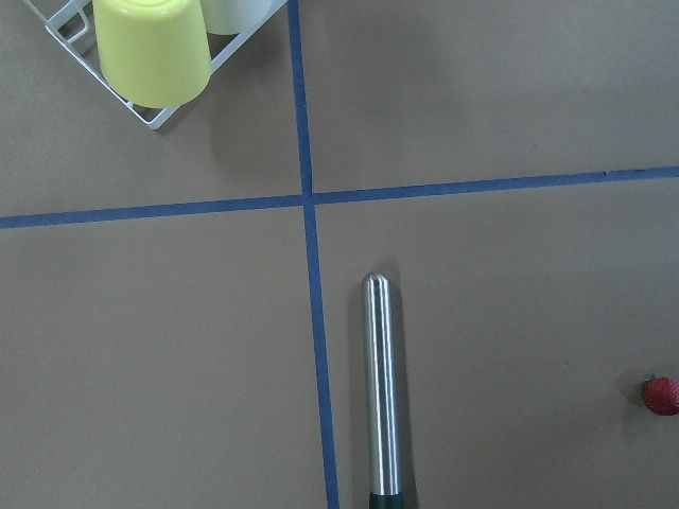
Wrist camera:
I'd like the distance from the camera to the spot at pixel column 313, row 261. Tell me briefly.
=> The spot at pixel column 313, row 261 sits about 425 mm away.
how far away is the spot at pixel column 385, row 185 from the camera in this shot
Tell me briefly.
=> Around 434 mm.
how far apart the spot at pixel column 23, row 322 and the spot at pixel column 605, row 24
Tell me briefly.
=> Approximately 580 mm.
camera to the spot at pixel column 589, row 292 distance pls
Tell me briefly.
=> The depth is 429 mm.
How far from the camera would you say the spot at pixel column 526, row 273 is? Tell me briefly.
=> About 429 mm from the camera.
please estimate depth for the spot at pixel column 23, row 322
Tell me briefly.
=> The spot at pixel column 23, row 322 sits about 413 mm away.
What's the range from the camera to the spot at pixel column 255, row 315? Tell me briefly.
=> Maybe 419 mm.
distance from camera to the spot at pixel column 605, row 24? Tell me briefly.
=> The camera is 456 mm from the spot at pixel column 605, row 24.
